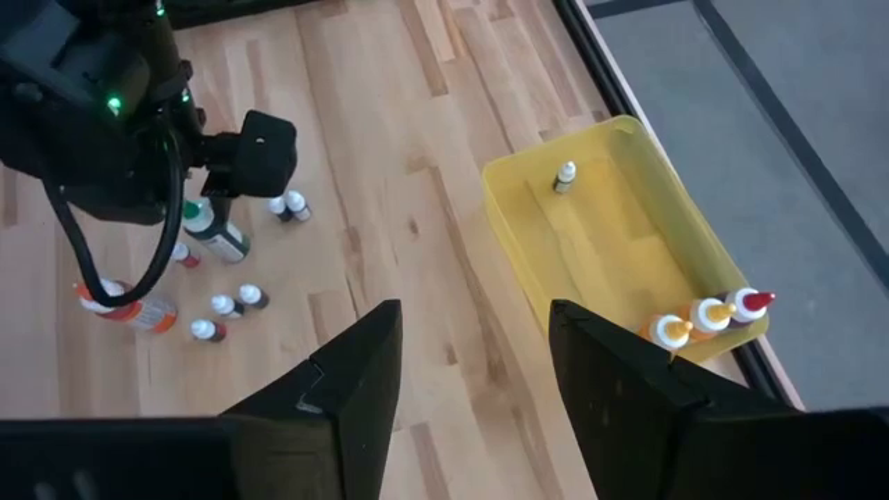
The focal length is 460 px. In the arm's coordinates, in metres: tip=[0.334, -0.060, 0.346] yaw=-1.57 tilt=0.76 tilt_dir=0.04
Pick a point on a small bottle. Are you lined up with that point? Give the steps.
Small bottle: at (227, 242)
Spot straight below the gripper: (465, 407)
Error right in the picture ≈ -0.236 m
Error up in the picture ≈ 0.149 m
Picture right, in the arm's axes = (cos(yaw), sin(yaw)) = (cos(-1.57), sin(-1.57)) = (0.001, -1.000)
Picture up, in the arm's axes = (-sin(yaw), cos(yaw)) = (1.000, 0.001)
Move = error right × picture right + error up × picture up = -0.236 × (0.001, -1.000) + 0.149 × (1.000, 0.001) = (0.149, 0.236) m
Goal = tip + move = (0.334, -0.060) + (0.149, 0.236) = (0.483, 0.176) m
Distance to move = √(0.149² + 0.236²) = 0.279 m
Lined up (within 0.02 m)? 0.279 ≥ 0.02, so no
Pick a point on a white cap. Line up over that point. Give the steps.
White cap: at (202, 327)
Spot straight below the gripper: (465, 407)
Error right in the picture ≈ -0.248 m
Error up in the picture ≈ 0.066 m
Picture right, in the arm's axes = (cos(yaw), sin(yaw)) = (cos(-1.57), sin(-1.57)) = (0.001, -1.000)
Picture up, in the arm's axes = (-sin(yaw), cos(yaw)) = (1.000, 0.001)
Move = error right × picture right + error up × picture up = -0.248 × (0.001, -1.000) + 0.066 × (1.000, 0.001) = (0.066, 0.248) m
Goal = tip + move = (0.334, -0.060) + (0.066, 0.248) = (0.400, 0.188) m
Distance to move = √(0.066² + 0.248²) = 0.257 m
Lined up before the move (within 0.02 m)? 0.257 ≥ 0.02, so no
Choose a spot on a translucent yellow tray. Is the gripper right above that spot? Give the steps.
Translucent yellow tray: at (613, 245)
Spot straight below the gripper: (465, 407)
Error right in the picture ≈ 0.165 m
Error up in the picture ≈ 0.171 m
Picture right, in the arm's axes = (cos(yaw), sin(yaw)) = (cos(-1.57), sin(-1.57)) = (0.001, -1.000)
Picture up, in the arm's axes = (-sin(yaw), cos(yaw)) = (1.000, 0.001)
Move = error right × picture right + error up × picture up = 0.165 × (0.001, -1.000) + 0.171 × (1.000, 0.001) = (0.171, -0.165) m
Goal = tip + move = (0.334, -0.060) + (0.171, -0.165) = (0.505, -0.225) m
Distance to move = √(0.171² + (-0.165)²) = 0.238 m
Lined up (within 0.02 m)? 0.238 ≥ 0.02, so no
